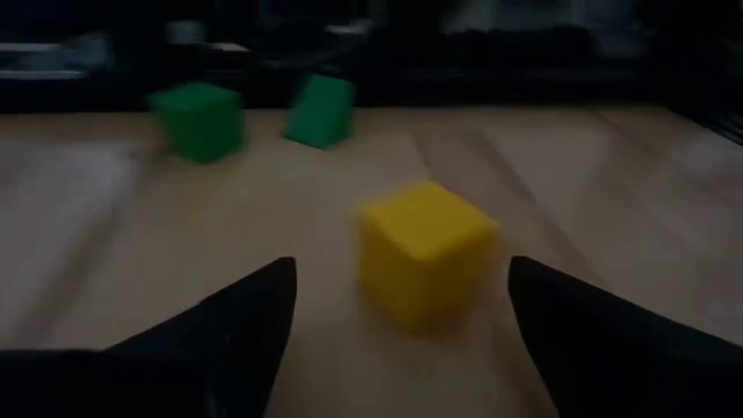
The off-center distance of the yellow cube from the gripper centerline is 5mm right.
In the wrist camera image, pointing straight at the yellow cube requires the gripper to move up.
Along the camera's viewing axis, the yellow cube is 103mm out.
